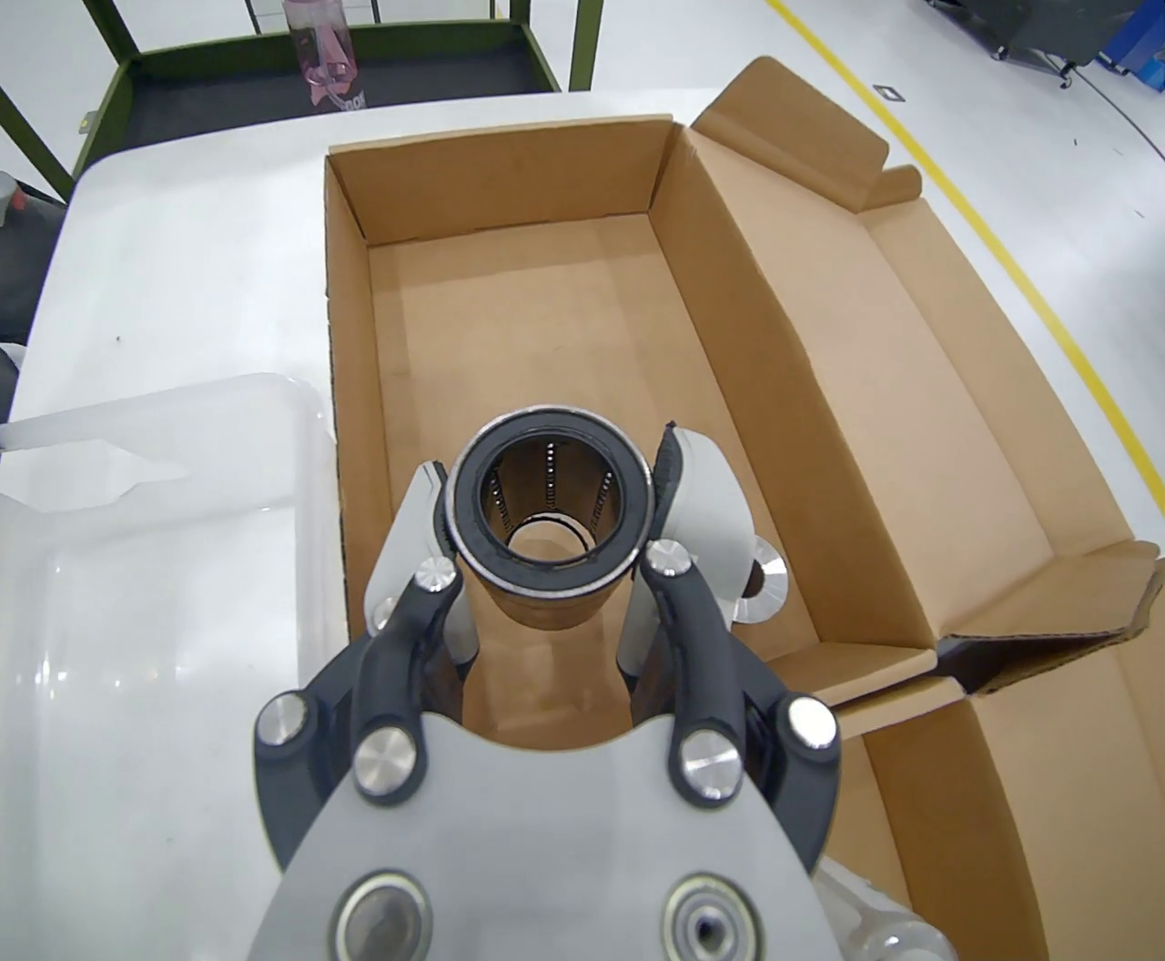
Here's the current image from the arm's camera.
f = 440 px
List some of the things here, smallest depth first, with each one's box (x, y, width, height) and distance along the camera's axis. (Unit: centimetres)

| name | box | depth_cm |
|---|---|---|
| silver metal washer | [680, 729, 64, 72] | 5.6 |
| silver metal washer | [352, 726, 66, 71] | 5.6 |
| silver metal washer | [788, 696, 50, 54] | 6.8 |
| silver metal washer | [256, 692, 52, 55] | 6.8 |
| silver metal washer | [734, 536, 56, 88] | 17.8 |
| brown cardboard box | [325, 59, 832, 689] | 22.5 |
| pink water bottle | [283, 0, 83, 112] | 52.1 |
| green metal cart | [0, 0, 603, 200] | 63.1 |

